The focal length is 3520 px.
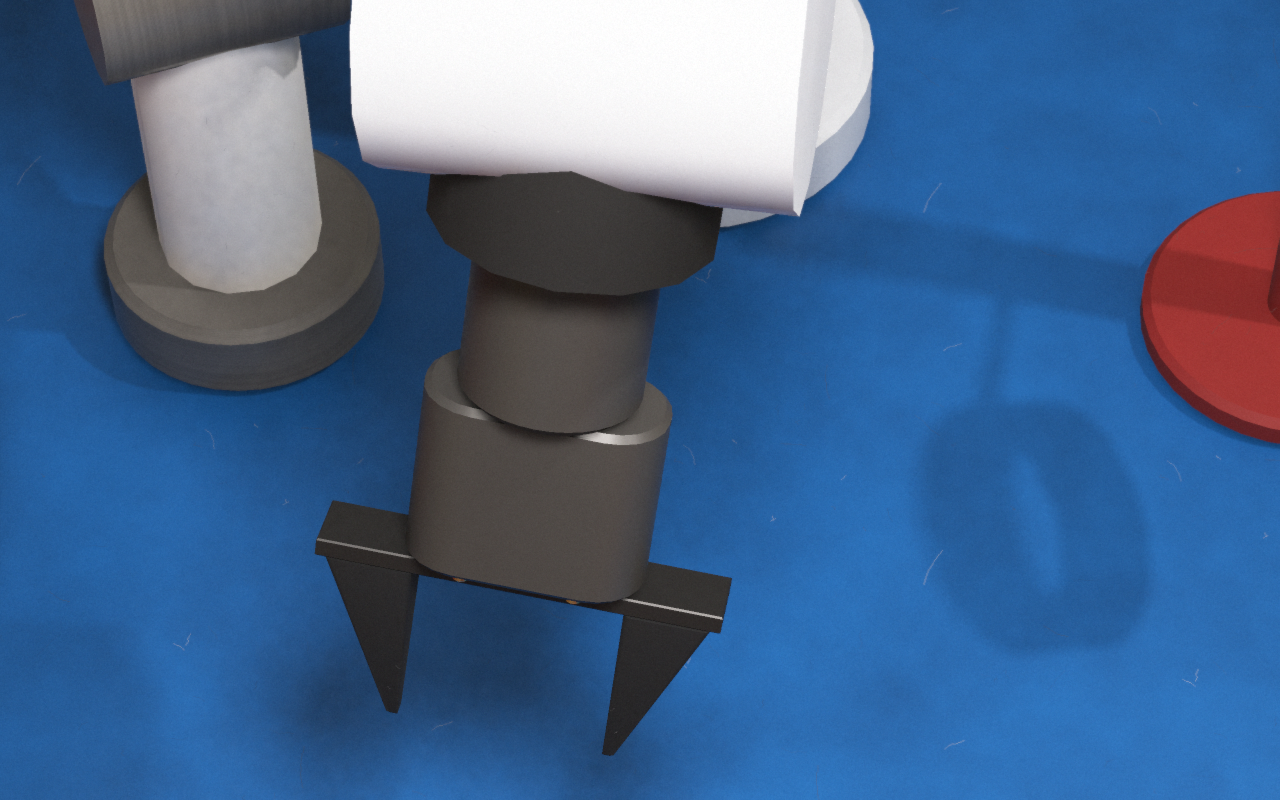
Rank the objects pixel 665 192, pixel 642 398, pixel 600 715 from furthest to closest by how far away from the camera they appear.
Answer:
pixel 600 715 → pixel 642 398 → pixel 665 192

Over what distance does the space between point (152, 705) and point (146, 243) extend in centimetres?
18.9

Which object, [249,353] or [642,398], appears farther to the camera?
[249,353]

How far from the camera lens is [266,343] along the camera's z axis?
1305 millimetres

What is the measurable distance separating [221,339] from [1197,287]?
36.9 centimetres

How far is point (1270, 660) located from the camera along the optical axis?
4.095 ft

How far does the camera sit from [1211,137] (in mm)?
1405

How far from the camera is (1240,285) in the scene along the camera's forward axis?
1.338 metres

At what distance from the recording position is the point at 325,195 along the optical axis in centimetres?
134.4

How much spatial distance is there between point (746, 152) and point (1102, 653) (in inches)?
15.63

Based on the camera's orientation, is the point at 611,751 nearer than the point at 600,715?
Yes

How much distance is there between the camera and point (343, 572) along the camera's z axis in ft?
3.434

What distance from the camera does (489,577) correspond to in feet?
3.379

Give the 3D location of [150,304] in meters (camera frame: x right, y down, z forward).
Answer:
(-0.182, -0.036, 1.311)

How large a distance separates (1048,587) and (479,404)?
339 millimetres

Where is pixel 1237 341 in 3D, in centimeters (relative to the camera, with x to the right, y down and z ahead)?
(22.4, -2.2, 132.1)

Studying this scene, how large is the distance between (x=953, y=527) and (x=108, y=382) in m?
0.324

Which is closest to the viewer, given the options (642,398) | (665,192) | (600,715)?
(665,192)

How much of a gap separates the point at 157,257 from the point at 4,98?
0.143 meters

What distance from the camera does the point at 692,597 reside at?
104.2 cm

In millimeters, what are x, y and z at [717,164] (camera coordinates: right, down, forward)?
(20, -61, 918)

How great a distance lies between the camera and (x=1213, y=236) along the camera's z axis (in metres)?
1.354

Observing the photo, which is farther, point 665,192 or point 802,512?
point 802,512
